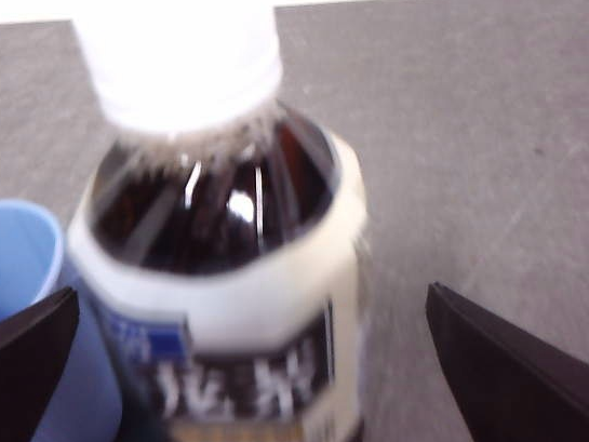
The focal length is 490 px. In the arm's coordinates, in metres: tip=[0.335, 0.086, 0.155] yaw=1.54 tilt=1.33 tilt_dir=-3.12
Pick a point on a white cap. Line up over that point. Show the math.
White cap: at (182, 56)
Spot straight below the gripper: (255, 301)
Error right in the picture ≈ -0.002 m
Error up in the picture ≈ 0.004 m
Picture right, in the arm's axes = (cos(yaw), sin(yaw)) = (cos(1.54), sin(1.54)) = (0.031, 1.000)
Picture up, in the arm's axes = (-sin(yaw), cos(yaw)) = (-1.000, 0.031)
Move = error right × picture right + error up × picture up = -0.002 × (0.031, 1.000) + 0.004 × (-1.000, 0.031) = (-0.004, -0.002) m
New position = tip + move = (0.335, 0.086) + (-0.004, -0.002) = (0.331, 0.084) m
Distance to move = √((-0.004)² + (-0.002)²) = 0.004 m
Lined up before moving (within 0.02 m)? 0.004 < 0.02, so yes
